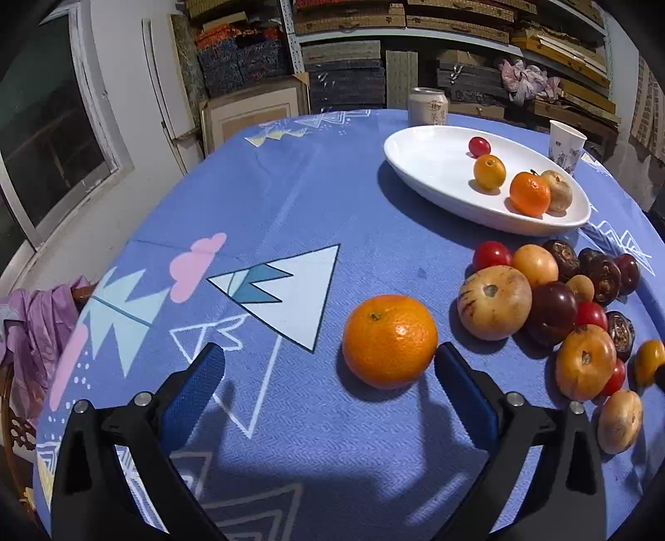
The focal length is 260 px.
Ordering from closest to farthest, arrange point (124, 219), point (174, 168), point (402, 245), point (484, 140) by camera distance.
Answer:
point (402, 245) → point (484, 140) → point (124, 219) → point (174, 168)

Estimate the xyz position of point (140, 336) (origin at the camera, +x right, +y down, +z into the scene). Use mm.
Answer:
(-155, 51, 164)

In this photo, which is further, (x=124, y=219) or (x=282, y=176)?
(x=124, y=219)

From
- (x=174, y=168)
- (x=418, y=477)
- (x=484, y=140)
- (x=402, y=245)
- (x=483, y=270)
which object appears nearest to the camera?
(x=418, y=477)

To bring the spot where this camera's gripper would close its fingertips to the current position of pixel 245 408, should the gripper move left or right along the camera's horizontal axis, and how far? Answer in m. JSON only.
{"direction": "left", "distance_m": 0.047}

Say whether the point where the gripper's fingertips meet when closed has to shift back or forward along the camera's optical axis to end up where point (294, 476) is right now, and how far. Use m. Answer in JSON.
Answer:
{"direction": "back", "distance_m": 0.033}

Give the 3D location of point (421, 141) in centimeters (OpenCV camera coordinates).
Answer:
(12.6, -18.0, 29.8)

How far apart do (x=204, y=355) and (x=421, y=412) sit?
10.9 centimetres

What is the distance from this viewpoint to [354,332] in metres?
0.113

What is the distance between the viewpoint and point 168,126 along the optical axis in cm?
100.6

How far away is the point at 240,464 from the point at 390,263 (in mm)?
165

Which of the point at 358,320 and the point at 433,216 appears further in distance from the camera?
the point at 433,216

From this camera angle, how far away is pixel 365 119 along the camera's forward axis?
0.429 m

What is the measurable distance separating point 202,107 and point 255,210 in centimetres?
139.3

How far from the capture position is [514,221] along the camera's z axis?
0.499 feet

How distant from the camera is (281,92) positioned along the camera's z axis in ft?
3.379

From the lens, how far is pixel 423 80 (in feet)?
3.298

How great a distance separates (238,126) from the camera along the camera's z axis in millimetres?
1156

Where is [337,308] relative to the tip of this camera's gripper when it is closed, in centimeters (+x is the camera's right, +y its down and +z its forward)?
(0.6, -1.3, 3.4)

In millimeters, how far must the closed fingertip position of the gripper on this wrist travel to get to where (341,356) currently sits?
19

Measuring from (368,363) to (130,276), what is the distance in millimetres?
252

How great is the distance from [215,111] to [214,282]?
1404 mm

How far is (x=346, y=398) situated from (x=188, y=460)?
10.2 centimetres

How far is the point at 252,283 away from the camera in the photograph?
0.190m

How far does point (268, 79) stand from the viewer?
1089 millimetres

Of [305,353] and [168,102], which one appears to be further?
[168,102]

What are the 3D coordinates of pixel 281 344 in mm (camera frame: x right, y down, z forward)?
(-29, 43, 152)
